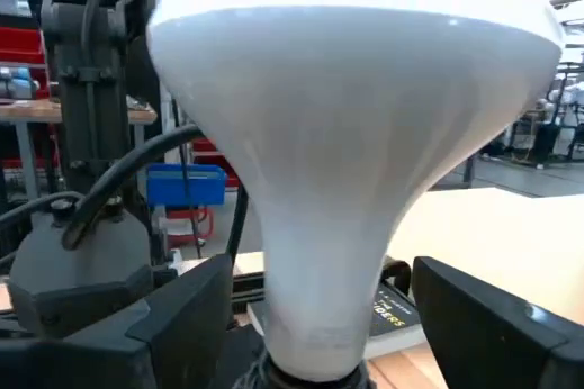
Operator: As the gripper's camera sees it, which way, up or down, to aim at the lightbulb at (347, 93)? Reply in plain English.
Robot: Should be up.
